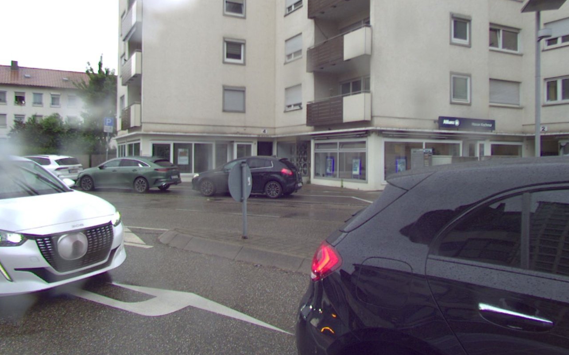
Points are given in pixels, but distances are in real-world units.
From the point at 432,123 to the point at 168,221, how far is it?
14775 mm

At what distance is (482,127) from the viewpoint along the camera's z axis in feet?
71.0

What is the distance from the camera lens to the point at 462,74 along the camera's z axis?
21362 mm

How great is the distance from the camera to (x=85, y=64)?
3585 cm

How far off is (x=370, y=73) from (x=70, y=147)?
2723 centimetres

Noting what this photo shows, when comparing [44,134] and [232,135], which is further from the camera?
[44,134]

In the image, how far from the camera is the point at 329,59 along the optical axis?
21072 millimetres

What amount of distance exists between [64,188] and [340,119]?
16.3 meters

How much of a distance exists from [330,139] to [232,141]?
645 centimetres

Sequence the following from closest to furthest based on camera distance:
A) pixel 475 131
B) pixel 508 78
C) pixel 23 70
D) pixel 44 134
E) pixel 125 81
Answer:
pixel 475 131 → pixel 508 78 → pixel 125 81 → pixel 44 134 → pixel 23 70

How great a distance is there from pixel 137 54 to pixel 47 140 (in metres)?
17.0

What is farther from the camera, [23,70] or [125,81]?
[23,70]

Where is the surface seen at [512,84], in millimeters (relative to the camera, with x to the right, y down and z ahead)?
(11854, -4758, 23497)

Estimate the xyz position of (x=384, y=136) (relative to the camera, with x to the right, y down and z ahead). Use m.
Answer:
(4.28, -1.72, 19.16)

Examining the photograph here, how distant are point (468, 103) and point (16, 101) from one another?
53718 millimetres

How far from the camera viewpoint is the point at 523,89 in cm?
2368

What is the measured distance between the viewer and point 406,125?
783 inches

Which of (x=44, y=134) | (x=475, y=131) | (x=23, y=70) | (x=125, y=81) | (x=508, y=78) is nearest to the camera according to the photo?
(x=475, y=131)

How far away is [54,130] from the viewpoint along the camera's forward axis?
35.0 meters

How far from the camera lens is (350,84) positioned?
22836mm

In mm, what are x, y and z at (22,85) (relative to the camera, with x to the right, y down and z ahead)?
(-30800, -10469, 49766)

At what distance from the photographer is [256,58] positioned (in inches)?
1027
